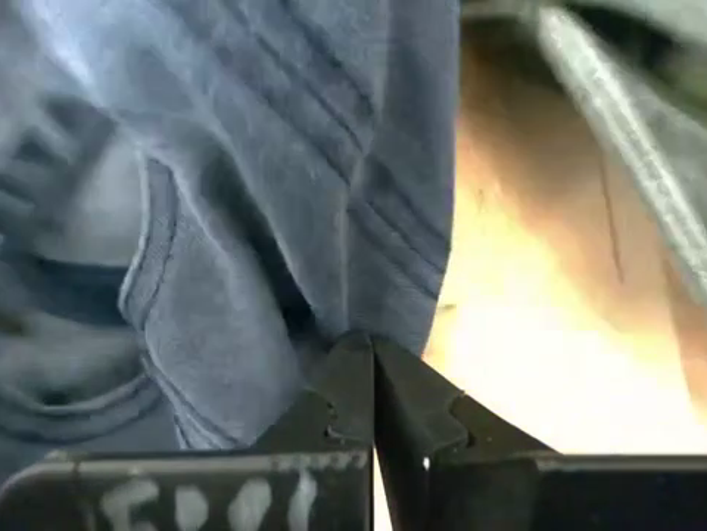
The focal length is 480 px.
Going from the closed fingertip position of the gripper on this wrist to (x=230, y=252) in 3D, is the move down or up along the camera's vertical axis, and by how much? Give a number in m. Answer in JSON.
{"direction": "up", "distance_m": 0.023}

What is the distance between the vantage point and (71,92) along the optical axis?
0.117 metres

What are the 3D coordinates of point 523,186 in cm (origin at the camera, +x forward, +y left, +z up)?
(12.7, -4.4, 2.1)

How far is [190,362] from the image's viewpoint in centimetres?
11.5

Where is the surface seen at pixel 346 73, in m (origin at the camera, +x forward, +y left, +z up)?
(0.111, 0.002, 0.045)

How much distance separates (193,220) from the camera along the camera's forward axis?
0.378 feet

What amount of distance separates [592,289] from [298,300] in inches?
3.03

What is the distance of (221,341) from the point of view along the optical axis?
116mm

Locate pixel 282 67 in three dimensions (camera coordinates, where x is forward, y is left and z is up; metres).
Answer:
(0.111, 0.017, 0.046)

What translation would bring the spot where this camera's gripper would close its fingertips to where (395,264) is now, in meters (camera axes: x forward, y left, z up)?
(0.007, -0.005, 0.020)

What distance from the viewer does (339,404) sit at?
0.231 feet

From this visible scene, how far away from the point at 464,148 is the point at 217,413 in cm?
9.2

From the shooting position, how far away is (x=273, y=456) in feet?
0.118

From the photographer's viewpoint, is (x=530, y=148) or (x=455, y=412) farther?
(x=530, y=148)

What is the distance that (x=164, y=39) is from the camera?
0.364 feet

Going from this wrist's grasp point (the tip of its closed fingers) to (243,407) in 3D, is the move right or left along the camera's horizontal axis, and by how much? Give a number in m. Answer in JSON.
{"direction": "left", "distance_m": 0.031}

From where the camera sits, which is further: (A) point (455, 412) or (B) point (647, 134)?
(B) point (647, 134)

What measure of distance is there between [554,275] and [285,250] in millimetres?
70

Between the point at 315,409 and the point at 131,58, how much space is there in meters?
0.096

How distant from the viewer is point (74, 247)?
12.0 centimetres

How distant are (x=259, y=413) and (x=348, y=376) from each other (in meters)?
0.040

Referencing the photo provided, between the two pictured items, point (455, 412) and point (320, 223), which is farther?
point (320, 223)

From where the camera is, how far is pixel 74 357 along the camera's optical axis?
11.8cm

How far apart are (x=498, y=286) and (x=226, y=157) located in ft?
0.250

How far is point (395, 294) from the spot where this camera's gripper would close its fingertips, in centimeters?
1.6
